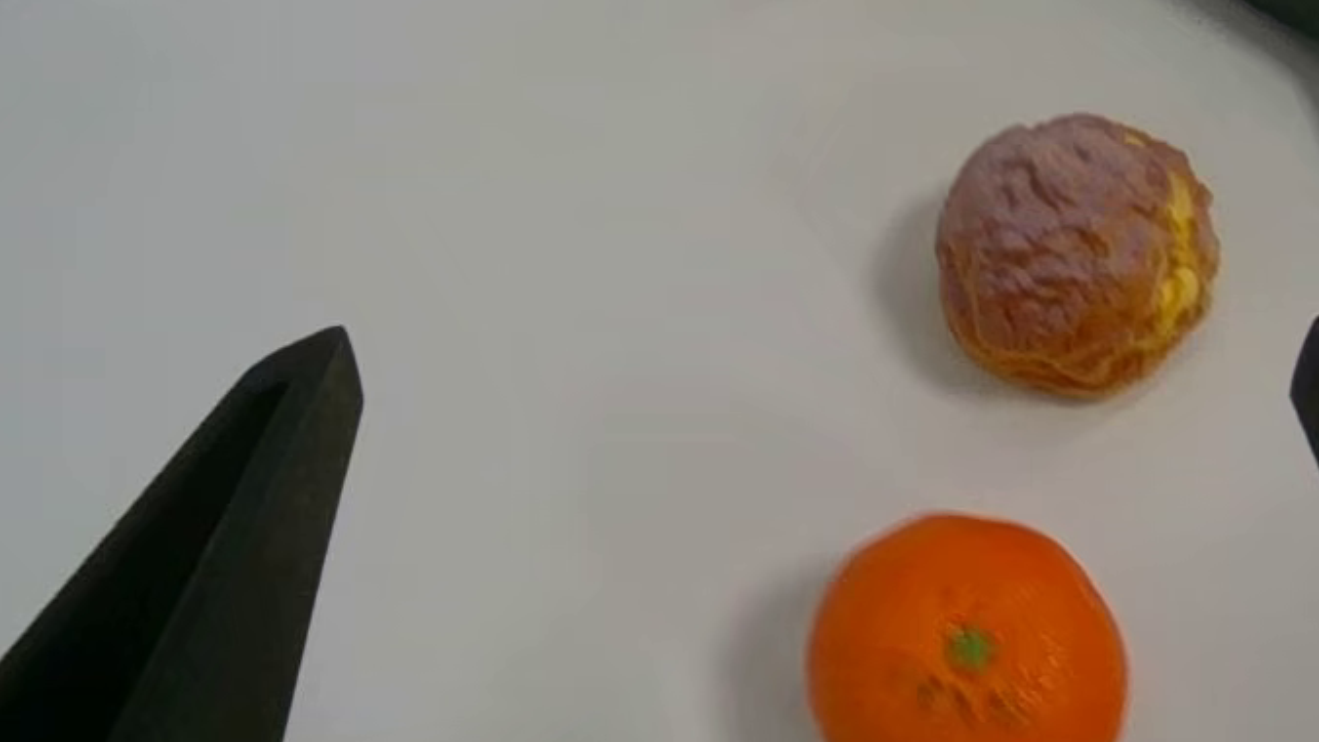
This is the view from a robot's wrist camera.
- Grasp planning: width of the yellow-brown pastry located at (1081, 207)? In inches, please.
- 2.9 inches
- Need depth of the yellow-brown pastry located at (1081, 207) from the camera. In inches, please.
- 12.4 inches
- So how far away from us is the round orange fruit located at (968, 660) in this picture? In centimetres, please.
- 26.3 centimetres
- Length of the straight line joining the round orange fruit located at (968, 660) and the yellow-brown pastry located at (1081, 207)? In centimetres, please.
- 12.1 centimetres
